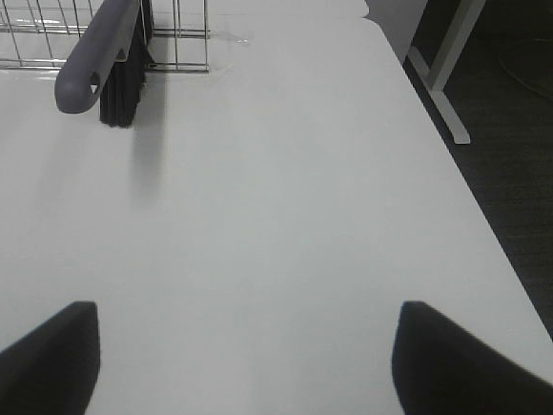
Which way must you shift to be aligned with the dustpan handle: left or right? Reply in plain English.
Left, no doubt.
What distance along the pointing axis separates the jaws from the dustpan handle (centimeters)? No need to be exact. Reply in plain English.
That'd be 32 cm.
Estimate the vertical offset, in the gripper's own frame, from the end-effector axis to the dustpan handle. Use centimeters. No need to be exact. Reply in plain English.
Around 6 cm up, I think.
